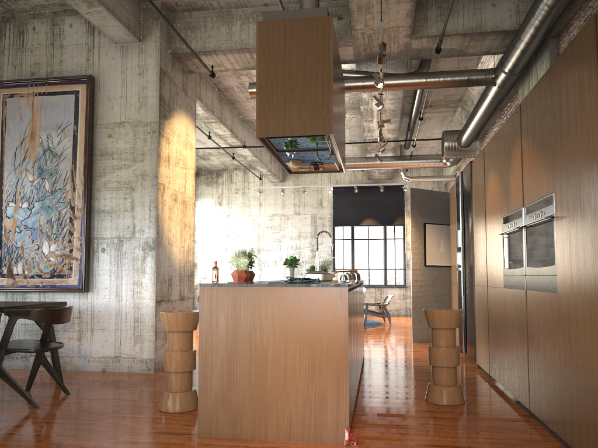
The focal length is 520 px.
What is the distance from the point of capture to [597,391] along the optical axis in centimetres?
332

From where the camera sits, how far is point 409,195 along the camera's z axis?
58.3 ft

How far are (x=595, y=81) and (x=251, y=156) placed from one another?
11.6 meters

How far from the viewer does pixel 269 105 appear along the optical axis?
14.5 feet

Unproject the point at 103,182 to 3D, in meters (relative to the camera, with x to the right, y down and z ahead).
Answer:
(-2.80, -0.83, 7.39)

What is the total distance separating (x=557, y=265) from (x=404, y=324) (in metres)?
10.4

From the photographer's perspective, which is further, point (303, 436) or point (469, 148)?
point (469, 148)

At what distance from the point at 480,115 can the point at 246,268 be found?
6.31 m

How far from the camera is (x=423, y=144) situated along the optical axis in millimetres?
15548

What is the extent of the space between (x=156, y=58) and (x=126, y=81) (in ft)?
1.80

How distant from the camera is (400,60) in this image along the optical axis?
8.03m

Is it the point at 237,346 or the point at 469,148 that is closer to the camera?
the point at 237,346

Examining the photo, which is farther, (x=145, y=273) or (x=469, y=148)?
(x=469, y=148)

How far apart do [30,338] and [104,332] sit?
44.5 inches

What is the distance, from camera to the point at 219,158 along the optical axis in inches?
684

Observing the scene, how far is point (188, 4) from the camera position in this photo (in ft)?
24.8

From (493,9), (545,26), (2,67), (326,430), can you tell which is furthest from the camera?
(2,67)

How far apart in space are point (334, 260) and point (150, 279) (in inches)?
448

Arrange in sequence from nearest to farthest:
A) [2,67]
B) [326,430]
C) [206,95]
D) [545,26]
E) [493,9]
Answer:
[326,430] → [545,26] → [493,9] → [2,67] → [206,95]

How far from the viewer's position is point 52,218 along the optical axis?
741cm

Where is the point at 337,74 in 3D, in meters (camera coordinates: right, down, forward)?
(0.36, -1.56, 4.84)

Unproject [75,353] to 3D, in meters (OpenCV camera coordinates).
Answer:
(-3.14, 1.58, 7.28)

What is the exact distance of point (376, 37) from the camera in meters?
7.25
